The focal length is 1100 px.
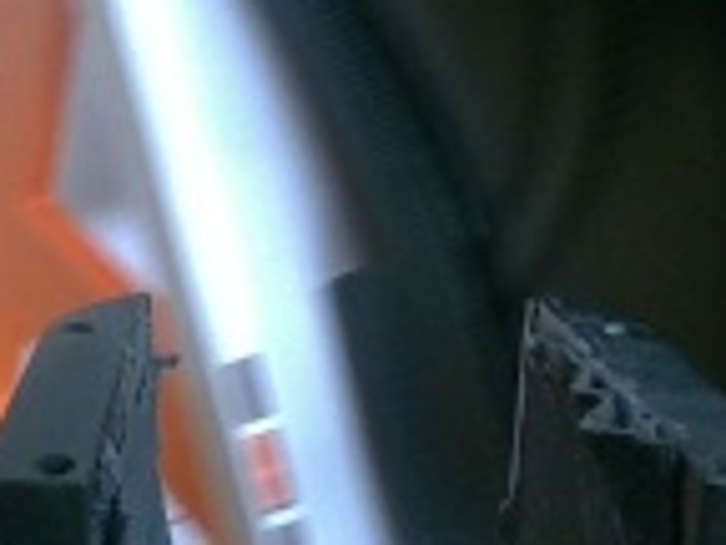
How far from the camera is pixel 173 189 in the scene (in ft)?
0.521

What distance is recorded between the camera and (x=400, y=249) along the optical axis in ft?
0.551

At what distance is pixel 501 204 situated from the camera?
165 millimetres

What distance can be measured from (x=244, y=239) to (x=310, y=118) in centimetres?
2.1

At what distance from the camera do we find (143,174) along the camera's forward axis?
161 mm

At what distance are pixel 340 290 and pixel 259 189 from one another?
0.021 meters

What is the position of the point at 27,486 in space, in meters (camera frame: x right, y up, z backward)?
(-0.023, -0.015, -0.073)

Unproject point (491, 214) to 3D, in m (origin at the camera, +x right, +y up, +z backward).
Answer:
(0.018, 0.008, -0.166)

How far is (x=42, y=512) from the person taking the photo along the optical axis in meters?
0.073

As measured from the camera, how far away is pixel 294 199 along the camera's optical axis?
16.8cm

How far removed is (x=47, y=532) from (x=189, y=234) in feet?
0.291

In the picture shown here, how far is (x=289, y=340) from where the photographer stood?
0.167 metres

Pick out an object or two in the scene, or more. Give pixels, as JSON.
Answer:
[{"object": "dark shoe", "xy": [678, 73]}]

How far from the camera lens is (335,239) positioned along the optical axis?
17.1 centimetres
